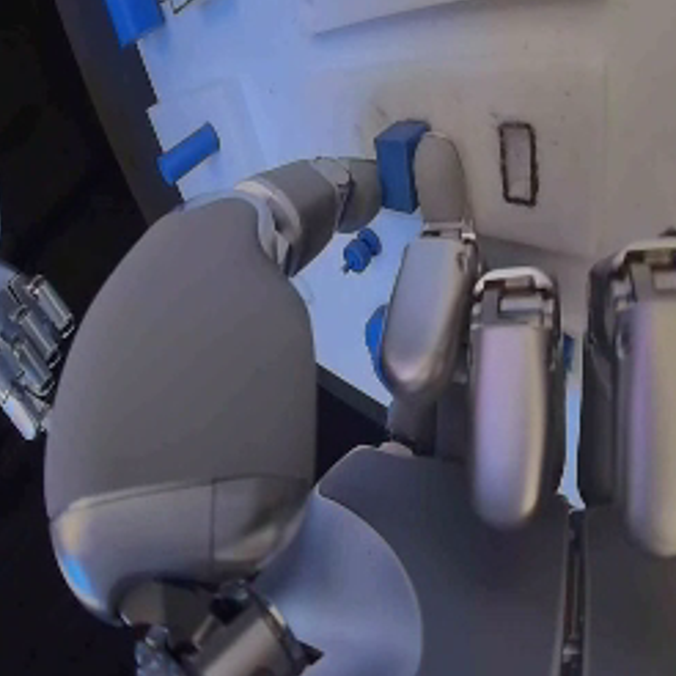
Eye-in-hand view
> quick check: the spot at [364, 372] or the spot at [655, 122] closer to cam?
the spot at [655, 122]
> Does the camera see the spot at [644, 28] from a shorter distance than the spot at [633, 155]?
yes
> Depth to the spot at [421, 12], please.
4in
